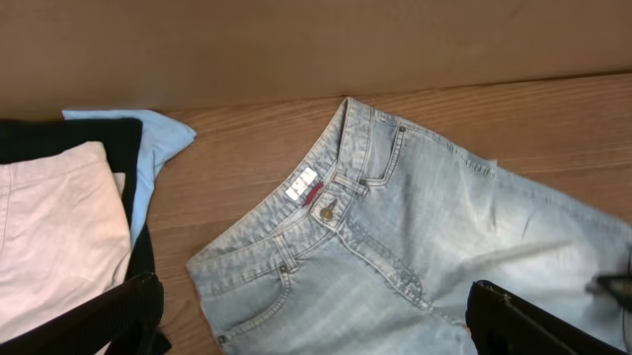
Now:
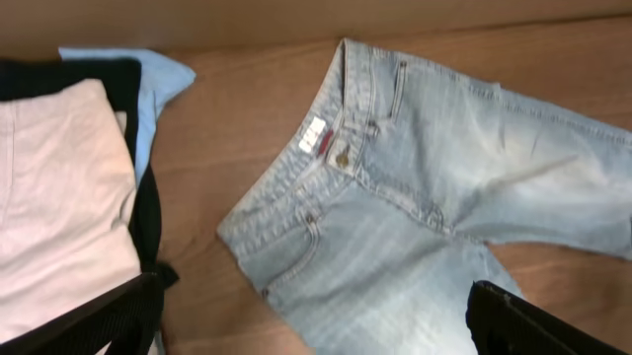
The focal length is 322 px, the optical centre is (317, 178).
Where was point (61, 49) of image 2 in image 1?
[65, 111]
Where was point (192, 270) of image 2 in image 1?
[184, 337]
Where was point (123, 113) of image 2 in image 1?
[122, 175]
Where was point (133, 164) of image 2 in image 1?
[129, 226]
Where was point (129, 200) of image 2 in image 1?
[123, 265]
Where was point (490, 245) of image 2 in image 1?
hidden
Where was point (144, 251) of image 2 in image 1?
hidden
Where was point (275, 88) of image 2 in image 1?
[273, 145]
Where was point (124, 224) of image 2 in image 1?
hidden
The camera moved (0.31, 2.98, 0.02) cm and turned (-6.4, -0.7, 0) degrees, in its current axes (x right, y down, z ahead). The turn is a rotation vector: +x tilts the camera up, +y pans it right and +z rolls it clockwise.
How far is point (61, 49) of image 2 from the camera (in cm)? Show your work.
Same point in image 1: (65, 111)
Lens distortion: small
Without the rotation = (65, 111) rotated by (6.4, 0.7, 0) degrees = (64, 73)
Disparity in y = 73 - 49 = 24 px
Pixels from centre = 73 - 178 = -105 px
Depth = (focal length * move down - pixels from centre * move ahead) / disparity = (322 * 2.98 - (-105) * 0.02) / 24 = (959.56 - (-2.1)) / 24 = 961.66 / 24 = 40.1 cm
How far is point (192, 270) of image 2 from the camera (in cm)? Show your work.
Same point in image 1: (184, 337)
Lens distortion: small
Without the rotation = (184, 337) rotated by (6.4, 0.7, 0) degrees = (195, 294)
Disparity in y = 294 - 270 = 24 px
Pixels from centre = 294 - 178 = 116 px
Depth = (focal length * move down - pixels from centre * move ahead) / disparity = (322 * 2.98 - 116 * 0.02) / 24 = (959.56 - 2.32) / 24 = 957.24 / 24 = 39.9 cm
